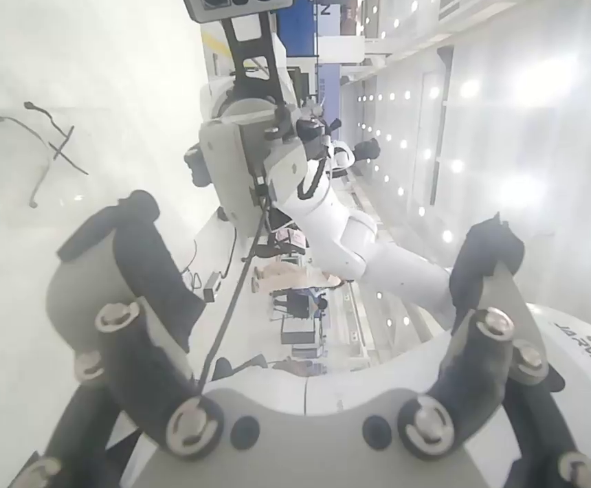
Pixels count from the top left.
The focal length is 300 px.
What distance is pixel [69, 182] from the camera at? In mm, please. 287 millimeters or so.
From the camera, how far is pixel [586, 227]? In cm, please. About 269.7 centimeters from the camera.
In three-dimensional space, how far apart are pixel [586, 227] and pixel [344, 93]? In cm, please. It's about 528.6 centimeters.
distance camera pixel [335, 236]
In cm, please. Its depth is about 42.7 centimeters.
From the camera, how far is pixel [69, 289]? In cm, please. Close to 8.8 centimeters.
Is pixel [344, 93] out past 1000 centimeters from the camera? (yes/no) No.
